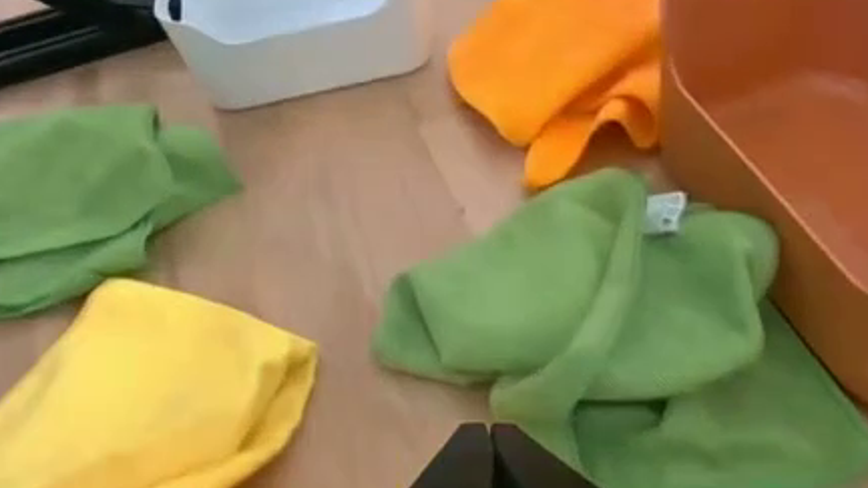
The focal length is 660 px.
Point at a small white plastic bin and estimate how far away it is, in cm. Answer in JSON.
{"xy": [282, 33], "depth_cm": 44.3}
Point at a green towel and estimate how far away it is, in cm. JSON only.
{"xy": [654, 370], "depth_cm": 28.8}
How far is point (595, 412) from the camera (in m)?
0.309
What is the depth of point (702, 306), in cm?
30.8
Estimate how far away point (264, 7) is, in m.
0.545
